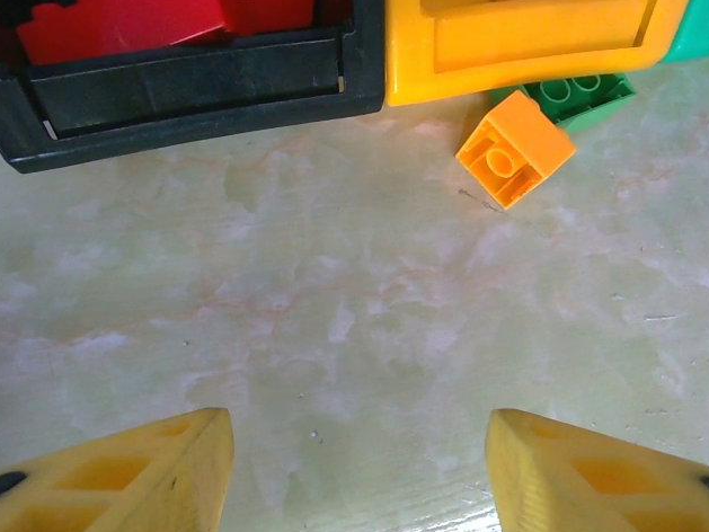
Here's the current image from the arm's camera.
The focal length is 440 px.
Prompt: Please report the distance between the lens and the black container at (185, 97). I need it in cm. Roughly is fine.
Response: Around 14 centimeters.

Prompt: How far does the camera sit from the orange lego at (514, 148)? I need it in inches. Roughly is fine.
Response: I'd estimate 6 inches.

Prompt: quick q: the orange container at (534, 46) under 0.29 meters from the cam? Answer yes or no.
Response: yes

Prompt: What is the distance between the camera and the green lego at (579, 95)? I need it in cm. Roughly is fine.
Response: About 18 centimeters.

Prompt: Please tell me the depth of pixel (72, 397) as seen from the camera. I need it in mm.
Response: It's about 145 millimeters away.

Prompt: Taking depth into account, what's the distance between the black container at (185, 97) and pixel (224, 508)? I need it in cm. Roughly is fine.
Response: approx 13 centimeters

